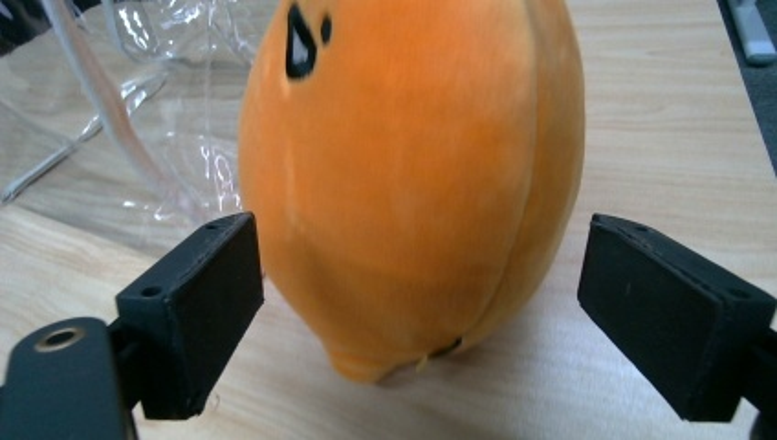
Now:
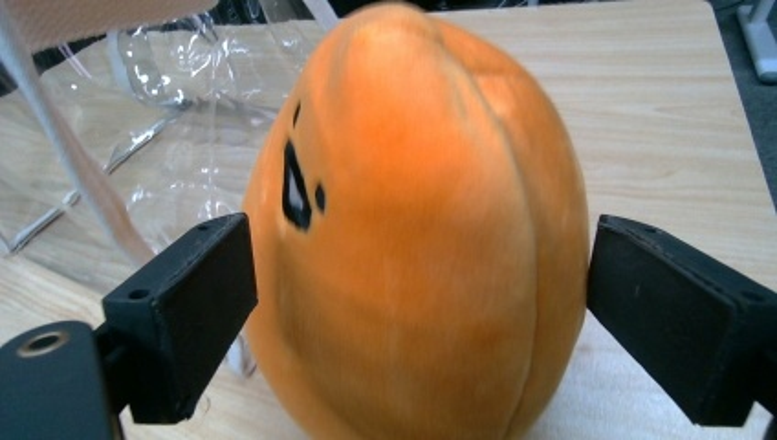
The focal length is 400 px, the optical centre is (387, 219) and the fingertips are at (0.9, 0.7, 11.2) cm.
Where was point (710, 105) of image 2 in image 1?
[700, 48]
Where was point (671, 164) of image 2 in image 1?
[662, 100]
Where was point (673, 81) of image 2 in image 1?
[664, 28]
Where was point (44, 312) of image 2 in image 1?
[40, 254]
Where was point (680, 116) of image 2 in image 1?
[671, 58]
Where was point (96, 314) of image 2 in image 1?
[91, 255]
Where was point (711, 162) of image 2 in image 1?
[701, 97]
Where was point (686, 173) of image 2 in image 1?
[676, 107]
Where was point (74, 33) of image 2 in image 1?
out of view
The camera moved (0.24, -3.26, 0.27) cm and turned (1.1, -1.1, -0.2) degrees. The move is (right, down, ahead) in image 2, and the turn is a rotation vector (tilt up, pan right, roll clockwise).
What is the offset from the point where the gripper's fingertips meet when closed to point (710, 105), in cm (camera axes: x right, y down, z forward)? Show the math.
Same point in image 1: (700, 48)
Lens distortion: small
Corrected for the turn = (700, 48) rotated by (-1.1, 1.1, 0.2) degrees = (711, 56)
Shift in y = 56 - 105 = -49 px
Pixels from centre = 56 - 219 = -163 px
Depth = (focal length × move down - pixels from centre × move ahead) / shift = (400 × (-3.26) - (-163) × 0.27) / (-49) = (-1304 - (-44.01)) / (-49) = -1259.99 / (-49) = 25.7 cm
Right of the camera ≈ 21.0 cm
Down from the camera ≈ -7.4 cm
From the fingertips = (right, down, depth) - fingertips = (21.0, -7.4, 25.7) - (0.9, 0.7, 11.2) = (20.1, -8.1, 14.5) cm
Would closing now pinch that exact spot? no
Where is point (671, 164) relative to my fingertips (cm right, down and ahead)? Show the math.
Same point in image 1: (662, 100)
Lens distortion: small
Corrected for the turn = (662, 100) rotated by (-1.1, 1.1, 0.2) degrees = (672, 108)
Shift in y = 108 - 164 = -56 px
Pixels from centre = 108 - 219 = -111 px
Depth = (focal length × move down - pixels from centre × move ahead) / shift = (400 × (-3.26) - (-111) × 0.27) / (-56) = (-1304 - (-29.97)) / (-56) = -1274.03 / (-56) = 22.8 cm
Right of the camera ≈ 16.4 cm
Down from the camera ≈ -3.2 cm
From the fingertips = (right, down, depth) - fingertips = (16.4, -3.2, 22.8) - (0.9, 0.7, 11.2) = (15.5, -3.9, 11.6) cm
Would closing now pinch that exact spot? no
